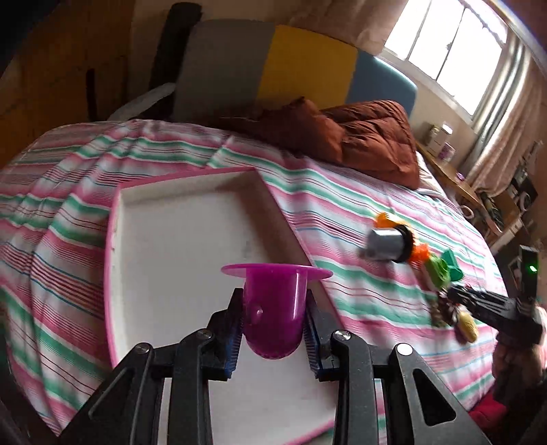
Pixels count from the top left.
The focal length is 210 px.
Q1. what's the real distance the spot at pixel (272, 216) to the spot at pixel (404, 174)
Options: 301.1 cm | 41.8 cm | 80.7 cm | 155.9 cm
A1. 41.8 cm

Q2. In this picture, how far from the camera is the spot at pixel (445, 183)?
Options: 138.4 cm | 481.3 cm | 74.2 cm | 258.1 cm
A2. 74.2 cm

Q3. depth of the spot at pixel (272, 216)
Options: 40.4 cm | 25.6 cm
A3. 25.6 cm

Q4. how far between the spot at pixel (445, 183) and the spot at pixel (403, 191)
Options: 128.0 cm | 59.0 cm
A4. 59.0 cm

